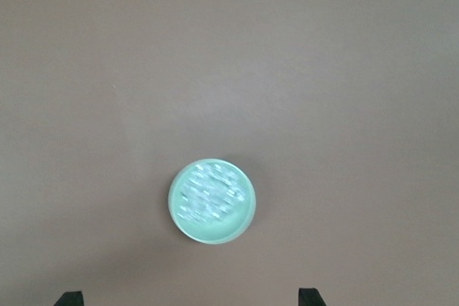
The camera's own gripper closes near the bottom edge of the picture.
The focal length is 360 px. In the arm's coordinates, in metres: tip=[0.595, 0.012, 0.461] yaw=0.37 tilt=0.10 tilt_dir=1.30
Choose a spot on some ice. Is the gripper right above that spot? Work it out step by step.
Ice: pixel (212, 195)
Spot straight below the gripper: (191, 190)
Offset right in the image ≈ 0.034 m
Offset up in the image ≈ -0.010 m
Image right, in the arm's axes = (cos(yaw), sin(yaw)) = (cos(0.37), sin(0.37)) = (0.932, 0.362)
Image up, in the arm's axes = (-sin(yaw), cos(yaw)) = (-0.362, 0.932)
Move = offset right × image right + offset up × image up = 0.034 × (0.932, 0.362) + (-0.010) × (-0.362, 0.932) = (0.035, 0.003) m
Goal = tip + move = (0.595, 0.012) + (0.035, 0.003) = (0.630, 0.015) m
Distance to move = √(0.035² + 0.003²) = 0.035 m
Lined up (within 0.02 m)? 0.035 ≥ 0.02, so no
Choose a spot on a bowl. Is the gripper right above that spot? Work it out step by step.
Bowl: pixel (240, 222)
Spot straight below the gripper: (191, 190)
Offset right in the image ≈ 0.078 m
Offset up in the image ≈ -0.053 m
Image right, in the arm's axes = (cos(yaw), sin(yaw)) = (cos(0.37), sin(0.37)) = (0.932, 0.362)
Image up, in the arm's axes = (-sin(yaw), cos(yaw)) = (-0.362, 0.932)
Move = offset right × image right + offset up × image up = 0.078 × (0.932, 0.362) + (-0.053) × (-0.362, 0.932) = (0.092, -0.021) m
Goal = tip + move = (0.595, 0.012) + (0.092, -0.021) = (0.687, -0.009) m
Distance to move = √(0.092² + (-0.021)²) = 0.094 m
Lined up (within 0.02 m)? 0.094 ≥ 0.02, so no
